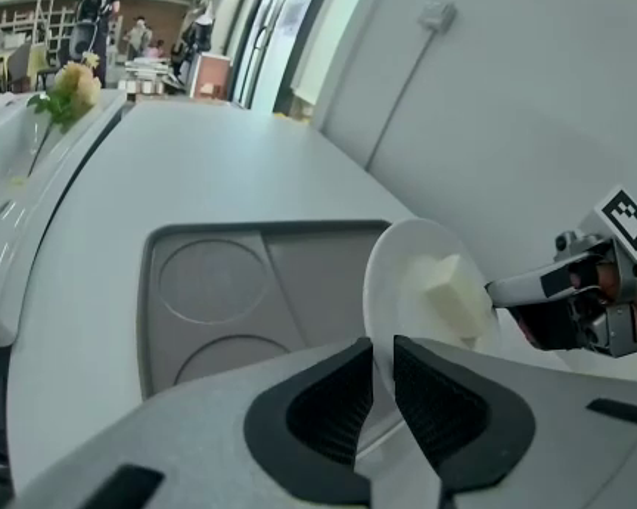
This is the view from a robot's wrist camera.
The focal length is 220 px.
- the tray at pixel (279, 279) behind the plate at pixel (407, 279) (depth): 9.0 cm.
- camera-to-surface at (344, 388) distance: 8.5 cm.
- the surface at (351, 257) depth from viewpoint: 28.0 cm.
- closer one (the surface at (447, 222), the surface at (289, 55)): The surface at (447, 222).
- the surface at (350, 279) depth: 25.2 cm.
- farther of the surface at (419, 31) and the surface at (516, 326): The surface at (419, 31).
